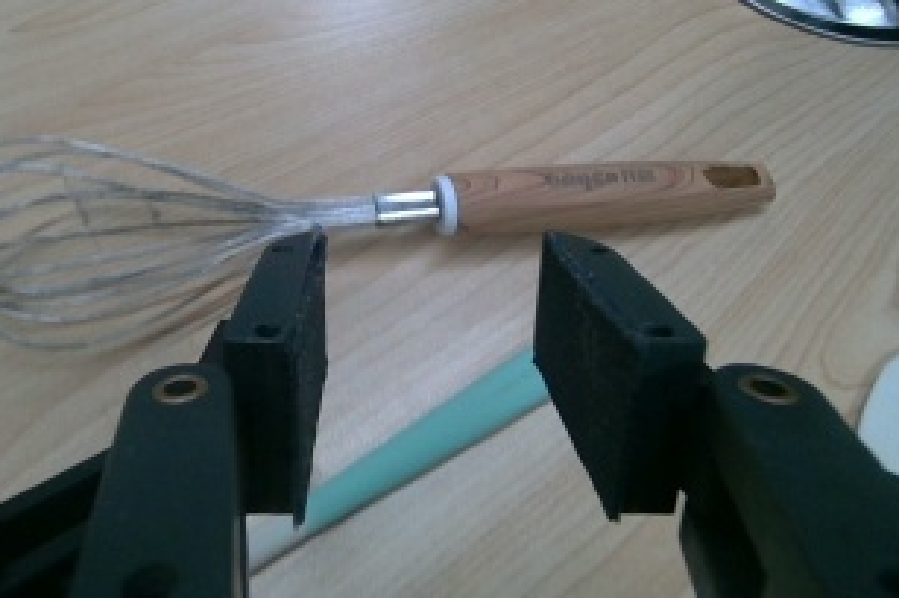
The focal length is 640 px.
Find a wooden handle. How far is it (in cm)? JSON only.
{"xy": [610, 194], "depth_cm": 20.8}
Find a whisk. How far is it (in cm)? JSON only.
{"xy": [83, 238], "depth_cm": 21.3}
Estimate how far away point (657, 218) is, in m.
0.22
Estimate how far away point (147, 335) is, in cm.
19.5
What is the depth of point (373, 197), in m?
0.21
